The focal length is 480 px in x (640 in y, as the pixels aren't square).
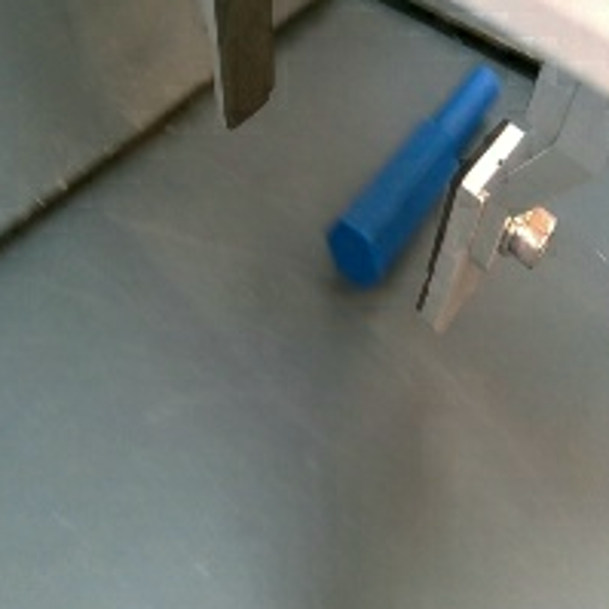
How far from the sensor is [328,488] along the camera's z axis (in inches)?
5.41

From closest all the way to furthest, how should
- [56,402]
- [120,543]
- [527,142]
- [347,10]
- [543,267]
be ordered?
[527,142], [120,543], [56,402], [543,267], [347,10]

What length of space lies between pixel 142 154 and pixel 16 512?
0.118m

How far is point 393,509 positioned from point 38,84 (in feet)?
0.565

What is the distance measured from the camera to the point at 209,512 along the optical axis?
0.134m

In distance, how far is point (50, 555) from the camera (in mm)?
129

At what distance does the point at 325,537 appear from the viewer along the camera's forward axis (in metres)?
0.131

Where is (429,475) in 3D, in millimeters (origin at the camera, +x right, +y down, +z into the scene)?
(36, 37, 139)

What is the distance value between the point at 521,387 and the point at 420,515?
0.048m

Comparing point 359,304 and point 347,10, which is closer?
point 359,304

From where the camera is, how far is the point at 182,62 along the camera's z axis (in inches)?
8.41

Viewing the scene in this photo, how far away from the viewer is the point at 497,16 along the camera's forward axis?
69 millimetres

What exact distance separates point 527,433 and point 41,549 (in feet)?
0.461

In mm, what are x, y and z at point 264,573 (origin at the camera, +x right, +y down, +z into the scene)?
(-10, 53, 127)

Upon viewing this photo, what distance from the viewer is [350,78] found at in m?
0.232

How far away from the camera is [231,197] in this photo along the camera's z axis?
193 mm

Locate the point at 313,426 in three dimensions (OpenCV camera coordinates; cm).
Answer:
(0.3, 2.8, 14.6)

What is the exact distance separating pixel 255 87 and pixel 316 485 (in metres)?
0.103

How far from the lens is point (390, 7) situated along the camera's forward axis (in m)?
0.265

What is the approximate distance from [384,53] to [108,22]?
0.430 feet

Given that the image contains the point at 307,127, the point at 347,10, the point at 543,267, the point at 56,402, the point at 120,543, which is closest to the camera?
the point at 120,543

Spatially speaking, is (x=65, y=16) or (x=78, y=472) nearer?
(x=78, y=472)

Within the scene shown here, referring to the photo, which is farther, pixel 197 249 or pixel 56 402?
pixel 197 249
